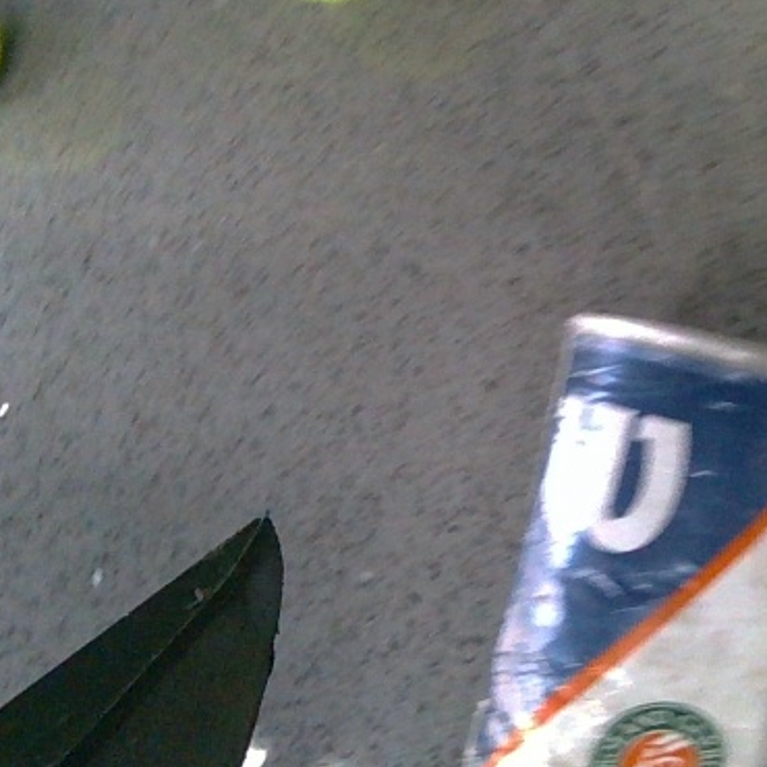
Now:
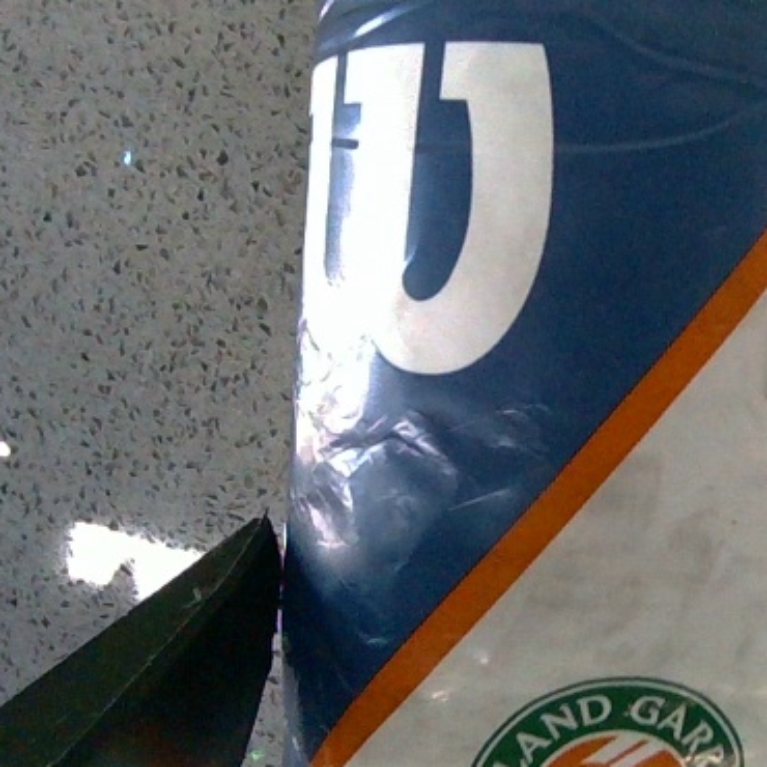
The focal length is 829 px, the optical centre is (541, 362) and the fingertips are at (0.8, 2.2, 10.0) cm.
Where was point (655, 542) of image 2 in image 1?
[701, 641]
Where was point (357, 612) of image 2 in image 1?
[561, 651]
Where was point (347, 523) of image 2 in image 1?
[560, 611]
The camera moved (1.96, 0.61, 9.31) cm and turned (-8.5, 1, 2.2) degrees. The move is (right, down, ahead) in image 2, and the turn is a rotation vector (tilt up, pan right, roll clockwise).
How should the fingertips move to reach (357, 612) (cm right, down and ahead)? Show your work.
Match in image 1: (561, 651)
Lens distortion: small
With the camera's turn undone = (561, 651) rotated by (8.5, -1, -2.2) degrees = (554, 518)
Disparity in x = 554 - 357 = 197 px
Pixels from centre = 554 - 541 = 13 px
Depth = (focal length * move right - pixels from centre * move ahead) / disparity = (829 * 1.96 - 13 * 9.31) / 197 = (1624.84 - 121.03) / 197 = 1503.81 / 197 = 7.6 cm
Right of the camera = (x - centre x) * depth / focal length = (357 - 541) * 7.6 / 829 = -1.7 cm
Down from the camera = (y - centre y) * depth / focal length = (612 - 362) * 7.6 / 829 = 2.3 cm
From the fingertips = (right, down, depth) - fingertips = (-1.7, 2.3, 7.6) - (0.8, 2.2, 10.0) = (-2.5, 0.1, -2.4) cm
Is that point where the fingertips would close? maybe
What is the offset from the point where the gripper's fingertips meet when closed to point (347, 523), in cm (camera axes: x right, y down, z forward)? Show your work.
Match in image 1: (560, 611)
Lens distortion: small
With the camera's turn undone = (560, 611) rotated by (8.5, -1, -2.2) degrees = (552, 481)
Disparity in x = 552 - 347 = 205 px
Pixels from centre = 552 - 541 = 11 px
Depth = (focal length * move right - pixels from centre * move ahead) / disparity = (829 * 1.96 - 11 * 9.31) / 205 = (1624.84 - 102.41) / 205 = 1522.43 / 205 = 7.4 cm
Right of the camera = (x - centre x) * depth / focal length = (347 - 541) * 7.4 / 829 = -1.7 cm
Down from the camera = (y - centre y) * depth / focal length = (523 - 362) * 7.4 / 829 = 1.4 cm
From the fingertips = (right, down, depth) - fingertips = (-1.7, 1.4, 7.4) - (0.8, 2.2, 10.0) = (-2.5, -0.8, -2.6) cm
Is that point where the fingertips would close? no
